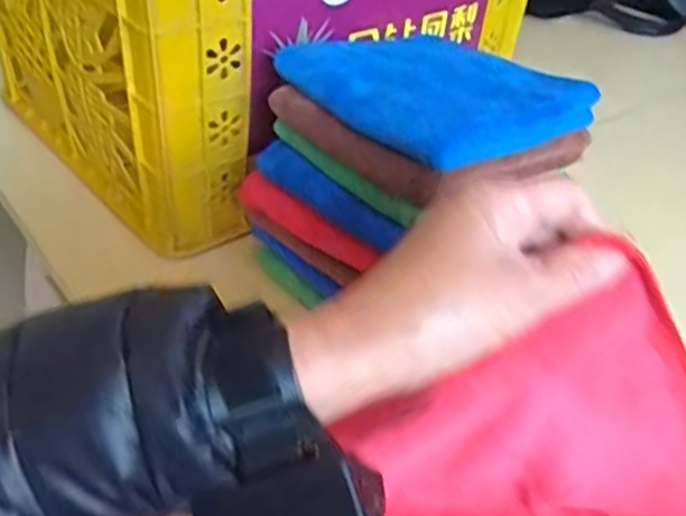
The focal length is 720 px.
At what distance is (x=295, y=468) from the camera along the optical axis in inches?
10.34

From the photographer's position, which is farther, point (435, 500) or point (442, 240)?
point (435, 500)

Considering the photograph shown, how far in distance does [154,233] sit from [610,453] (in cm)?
42.8

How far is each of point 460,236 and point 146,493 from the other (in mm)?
147

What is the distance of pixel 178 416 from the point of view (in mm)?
245

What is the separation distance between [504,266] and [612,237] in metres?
0.054

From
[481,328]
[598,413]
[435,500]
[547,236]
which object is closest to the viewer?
[481,328]

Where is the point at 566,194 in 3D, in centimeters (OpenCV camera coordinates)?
(8.9, -2.5, 28.6)

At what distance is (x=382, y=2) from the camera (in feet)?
2.096

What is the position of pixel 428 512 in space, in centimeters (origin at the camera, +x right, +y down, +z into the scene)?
(4.8, 14.3, 40.6)

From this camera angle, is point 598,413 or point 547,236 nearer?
point 547,236

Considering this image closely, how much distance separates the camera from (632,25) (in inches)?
51.49

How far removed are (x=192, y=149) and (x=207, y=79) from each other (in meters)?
0.064

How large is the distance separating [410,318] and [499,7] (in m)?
0.605

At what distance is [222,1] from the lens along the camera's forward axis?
0.531 meters

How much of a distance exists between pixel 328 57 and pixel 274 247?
0.529 feet

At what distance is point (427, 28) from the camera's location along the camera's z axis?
0.701 meters

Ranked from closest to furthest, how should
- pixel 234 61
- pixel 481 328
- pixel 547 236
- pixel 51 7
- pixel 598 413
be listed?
pixel 481 328 < pixel 547 236 < pixel 598 413 < pixel 234 61 < pixel 51 7

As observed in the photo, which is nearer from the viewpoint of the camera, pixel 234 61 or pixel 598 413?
pixel 598 413

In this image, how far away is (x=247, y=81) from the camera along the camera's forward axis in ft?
1.928

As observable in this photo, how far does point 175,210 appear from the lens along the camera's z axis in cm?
62.9

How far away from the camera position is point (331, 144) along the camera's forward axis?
1.590 ft

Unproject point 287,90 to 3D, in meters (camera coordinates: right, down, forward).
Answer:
(-0.040, -0.122, 0.523)
